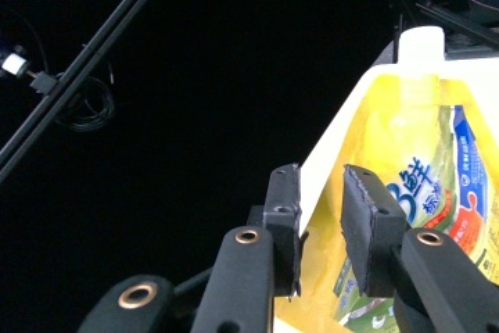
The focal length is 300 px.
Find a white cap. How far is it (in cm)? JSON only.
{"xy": [422, 38], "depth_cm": 14.3}
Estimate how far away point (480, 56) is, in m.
1.250
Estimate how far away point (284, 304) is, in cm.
8.2
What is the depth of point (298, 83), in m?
1.125
